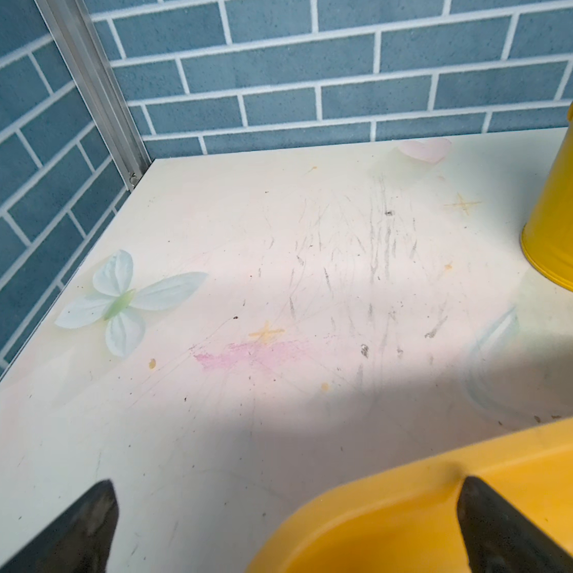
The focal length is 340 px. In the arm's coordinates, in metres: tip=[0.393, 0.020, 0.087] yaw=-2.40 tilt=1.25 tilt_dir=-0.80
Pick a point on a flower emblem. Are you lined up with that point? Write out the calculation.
Flower emblem: pixel (114, 304)
Where the gripper would land, going straight down: (308, 545)
Error right in the picture ≈ -0.145 m
Error up in the picture ≈ 0.150 m
Picture right, in the arm's axes = (cos(yaw), sin(yaw)) = (cos(-2.40), sin(-2.40)) = (-0.737, -0.675)
Picture up, in the arm's axes = (-sin(yaw), cos(yaw)) = (0.675, -0.737)
Move = error right * picture right + error up * picture up = -0.145 * (-0.737, -0.675) + 0.150 * (0.675, -0.737) = (0.208, -0.013) m
New position = tip + move = (0.393, 0.020) + (0.208, -0.013) = (0.601, 0.007) m
Length of the move = sqrt(0.208^2 + (-0.013)^2) = 0.208 m
Lined up (within 0.02 m)? 0.208 >= 0.02, so no
